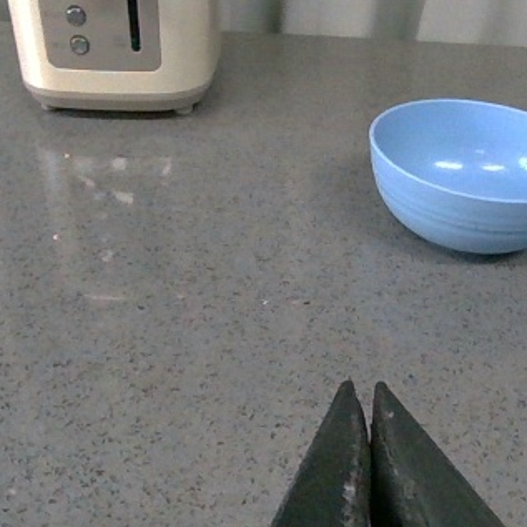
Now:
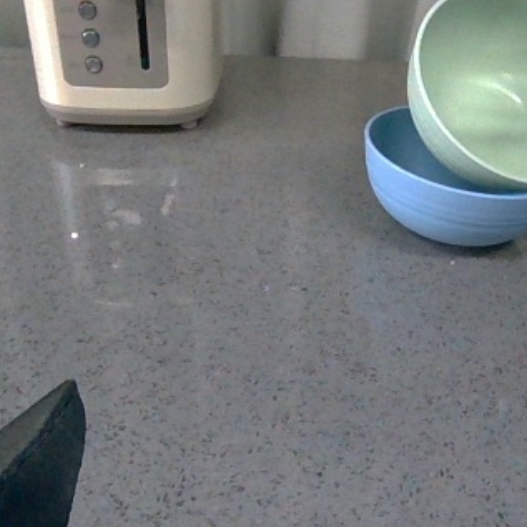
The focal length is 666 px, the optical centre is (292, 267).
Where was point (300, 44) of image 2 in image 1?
[304, 19]
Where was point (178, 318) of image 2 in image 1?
[167, 337]
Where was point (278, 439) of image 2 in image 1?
[275, 488]
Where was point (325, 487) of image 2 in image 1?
out of view
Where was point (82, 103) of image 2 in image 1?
[67, 87]
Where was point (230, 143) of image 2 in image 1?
[228, 131]
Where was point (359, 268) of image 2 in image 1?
[367, 278]
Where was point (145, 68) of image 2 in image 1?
[135, 50]
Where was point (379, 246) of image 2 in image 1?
[389, 253]
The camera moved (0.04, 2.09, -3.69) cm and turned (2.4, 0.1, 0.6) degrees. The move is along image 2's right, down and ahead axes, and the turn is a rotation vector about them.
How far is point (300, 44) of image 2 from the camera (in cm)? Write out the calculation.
In image 1: (304, 19)
Lens distortion: small
With the camera's turn undone = (304, 19) rotated by (-2.4, -0.1, -0.6) degrees = (300, 50)
Shift in y = 50 - 44 = 6 px, too small to triangulate
Estimated depth ≈ 78.0 cm
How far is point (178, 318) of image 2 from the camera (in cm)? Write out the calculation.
In image 1: (167, 337)
Lens distortion: small
With the camera's turn undone = (167, 337) rotated by (-2.4, -0.1, -0.6) degrees = (166, 367)
Shift in y = 367 - 318 = 49 px
Pixels from centre = 367 - 267 = 100 px
Depth = (focal length × move down - pixels from centre × move ahead) / shift = (666 × 2.09 - 100 × (-3.69)) / 49 = (1391.94 - (-369)) / 49 = 1760.94 / 49 = 35.9 cm
